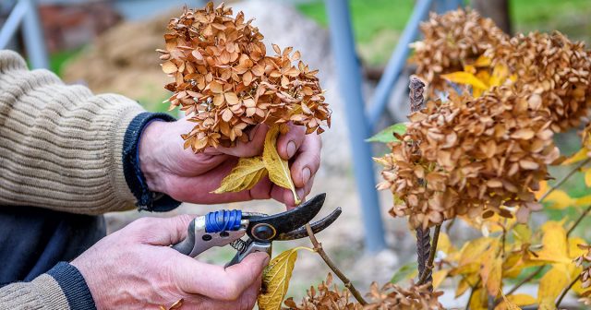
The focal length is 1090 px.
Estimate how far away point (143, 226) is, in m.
1.079
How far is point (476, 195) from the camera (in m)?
0.874
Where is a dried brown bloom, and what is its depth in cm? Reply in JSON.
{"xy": [470, 159], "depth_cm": 86.8}
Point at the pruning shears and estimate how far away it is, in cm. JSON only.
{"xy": [252, 229], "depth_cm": 102.4}
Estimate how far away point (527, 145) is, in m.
0.855
